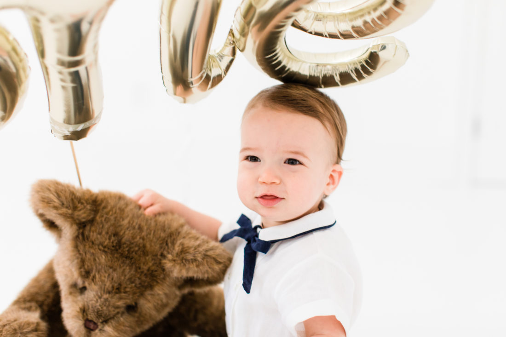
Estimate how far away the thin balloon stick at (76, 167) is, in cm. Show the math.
Endpoints: (70, 140), (81, 187)
Real size ≈ 7.9 cm
Size in the image = √((81 − 70)² + (187 − 140)²) = 48 px
Focal length ≈ 460 px
Distance from the camera = focal length × real size ÷ size in the image = 460 × 7.9 ÷ 48 = 75.7 cm
